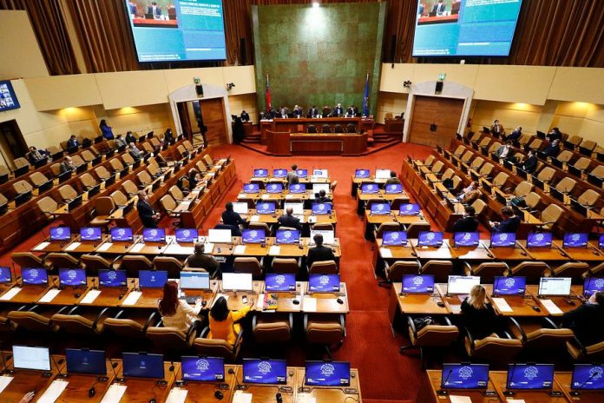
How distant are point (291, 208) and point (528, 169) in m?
8.01

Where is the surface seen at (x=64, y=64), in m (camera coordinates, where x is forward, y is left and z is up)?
(12.37, 9.19, 5.29)

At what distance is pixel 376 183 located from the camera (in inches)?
375

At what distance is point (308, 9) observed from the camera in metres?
16.3

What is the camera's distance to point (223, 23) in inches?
605

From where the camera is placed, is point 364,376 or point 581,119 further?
point 581,119

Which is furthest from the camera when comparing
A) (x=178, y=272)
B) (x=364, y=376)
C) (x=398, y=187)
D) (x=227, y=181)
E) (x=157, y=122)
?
(x=157, y=122)

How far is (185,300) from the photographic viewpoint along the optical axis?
17.1 feet

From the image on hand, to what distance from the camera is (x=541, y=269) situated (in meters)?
5.74

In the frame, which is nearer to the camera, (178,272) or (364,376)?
(364,376)

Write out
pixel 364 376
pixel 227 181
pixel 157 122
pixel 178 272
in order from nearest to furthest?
pixel 364 376, pixel 178 272, pixel 227 181, pixel 157 122

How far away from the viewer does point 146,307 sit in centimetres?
515

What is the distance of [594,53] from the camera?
1104 centimetres

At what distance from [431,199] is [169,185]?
8.18m

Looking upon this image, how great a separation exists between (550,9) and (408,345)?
1346cm

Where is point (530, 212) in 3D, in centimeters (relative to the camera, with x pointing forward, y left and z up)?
(810, -580, -28)

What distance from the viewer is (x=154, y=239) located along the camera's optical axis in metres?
6.79

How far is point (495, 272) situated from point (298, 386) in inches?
164

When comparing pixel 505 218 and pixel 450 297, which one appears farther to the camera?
pixel 505 218

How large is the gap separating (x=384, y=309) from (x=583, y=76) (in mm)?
11473

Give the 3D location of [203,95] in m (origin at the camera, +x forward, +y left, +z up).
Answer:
(15.49, 4.78, 5.11)

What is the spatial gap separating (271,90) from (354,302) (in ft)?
47.7

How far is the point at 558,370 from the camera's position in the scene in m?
4.85
